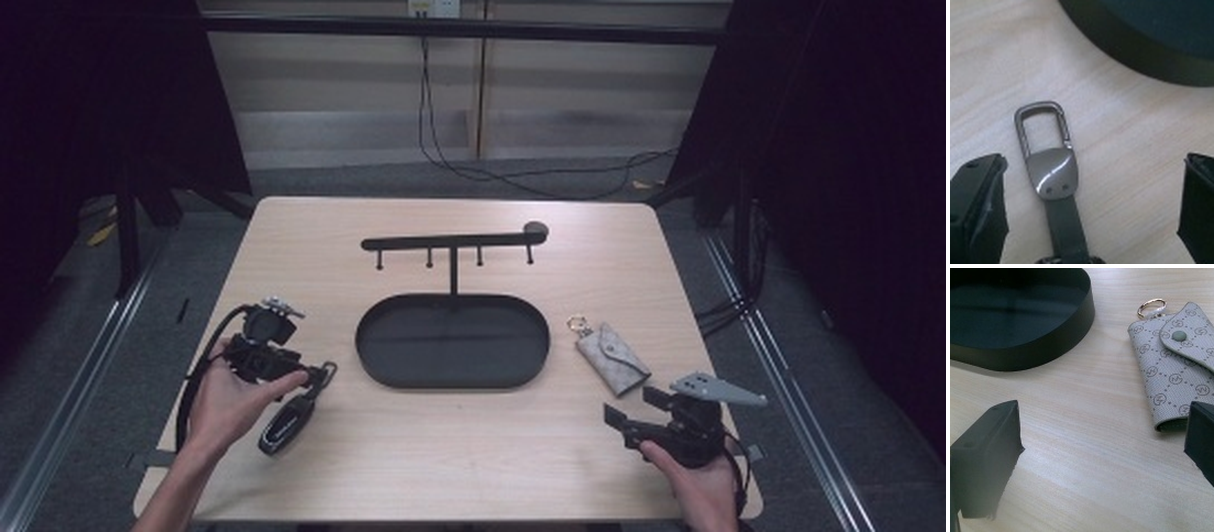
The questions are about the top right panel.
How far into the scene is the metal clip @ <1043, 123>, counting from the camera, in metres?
about 0.169 m

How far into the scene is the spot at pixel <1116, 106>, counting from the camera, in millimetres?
about 177 mm

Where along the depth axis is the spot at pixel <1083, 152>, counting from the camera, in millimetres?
about 169 mm

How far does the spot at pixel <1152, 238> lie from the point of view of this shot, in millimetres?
about 166 mm

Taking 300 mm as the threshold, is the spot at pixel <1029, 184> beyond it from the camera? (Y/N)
N

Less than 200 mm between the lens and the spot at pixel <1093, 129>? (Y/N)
Y

